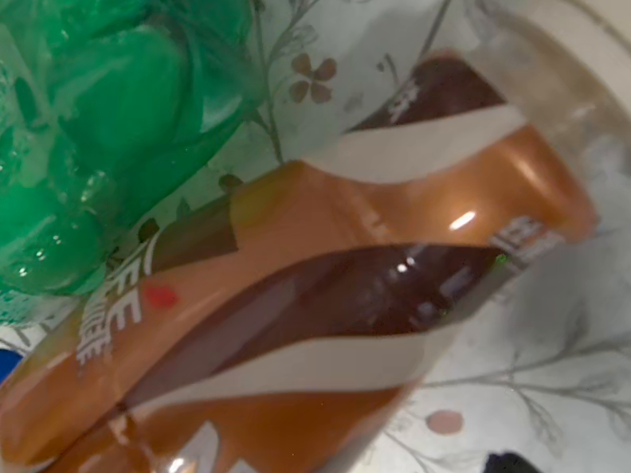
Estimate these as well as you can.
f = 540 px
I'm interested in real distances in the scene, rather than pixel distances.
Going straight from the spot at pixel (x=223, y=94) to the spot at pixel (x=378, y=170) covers 35 millimeters.
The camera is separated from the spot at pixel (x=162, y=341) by 88 millimeters.
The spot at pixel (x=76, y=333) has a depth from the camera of 100 millimeters.
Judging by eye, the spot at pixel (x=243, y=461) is 86 millimeters from the camera.
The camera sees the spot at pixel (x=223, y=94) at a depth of 101 millimeters.
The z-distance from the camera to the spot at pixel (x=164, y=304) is 90 millimeters.
